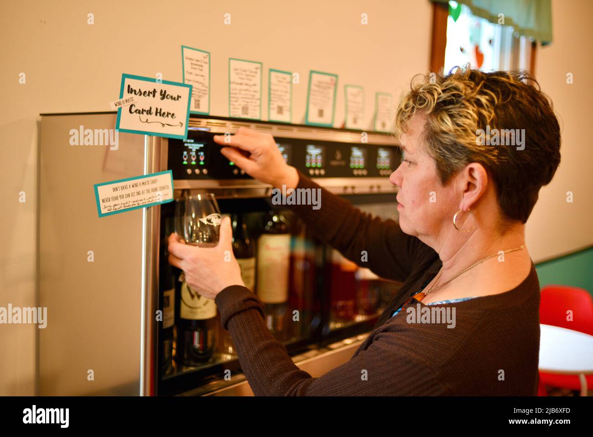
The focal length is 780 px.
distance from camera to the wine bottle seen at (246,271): 150.9 centimeters
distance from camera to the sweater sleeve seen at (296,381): 117.0 centimeters
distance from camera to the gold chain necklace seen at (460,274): 120.3 centimeters
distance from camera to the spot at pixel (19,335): 141.9 centimeters
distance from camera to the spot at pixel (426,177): 120.1 centimeters
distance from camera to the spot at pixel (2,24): 134.2 centimeters
